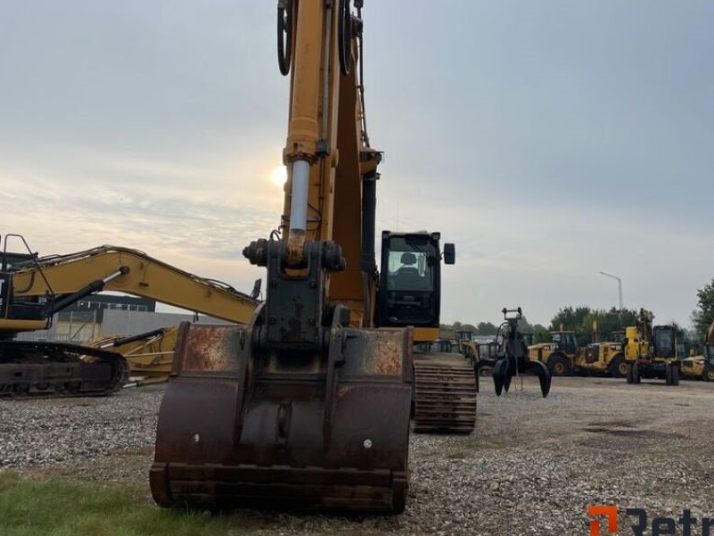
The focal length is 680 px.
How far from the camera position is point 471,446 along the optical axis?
8794mm

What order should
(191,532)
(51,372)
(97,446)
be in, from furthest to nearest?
(51,372), (97,446), (191,532)

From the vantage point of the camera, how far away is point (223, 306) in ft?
56.1

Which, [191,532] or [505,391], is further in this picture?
[505,391]

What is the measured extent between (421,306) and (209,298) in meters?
7.37

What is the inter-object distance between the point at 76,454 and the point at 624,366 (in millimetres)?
32247

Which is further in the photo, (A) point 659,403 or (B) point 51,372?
(A) point 659,403

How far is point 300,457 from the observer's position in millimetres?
4783

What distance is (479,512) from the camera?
214 inches

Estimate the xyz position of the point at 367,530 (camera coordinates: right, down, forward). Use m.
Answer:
(0.08, 1.80, 4.80)

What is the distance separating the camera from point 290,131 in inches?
236

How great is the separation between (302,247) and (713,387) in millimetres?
28633

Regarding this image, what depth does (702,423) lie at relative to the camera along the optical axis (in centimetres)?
1212

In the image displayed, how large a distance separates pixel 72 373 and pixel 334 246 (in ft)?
37.7

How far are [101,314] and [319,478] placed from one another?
168ft

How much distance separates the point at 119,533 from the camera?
448cm

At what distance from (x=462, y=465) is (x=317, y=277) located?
3218 millimetres

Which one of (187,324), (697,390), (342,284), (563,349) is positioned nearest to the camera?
(187,324)

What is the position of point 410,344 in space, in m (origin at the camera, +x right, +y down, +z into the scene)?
(0.41, 0.59, 5.27)

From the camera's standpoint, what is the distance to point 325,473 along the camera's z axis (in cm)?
472

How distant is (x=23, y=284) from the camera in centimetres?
1501

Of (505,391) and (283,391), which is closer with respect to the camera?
(283,391)

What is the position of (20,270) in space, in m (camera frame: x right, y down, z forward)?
(-7.22, 0.04, 15.04)
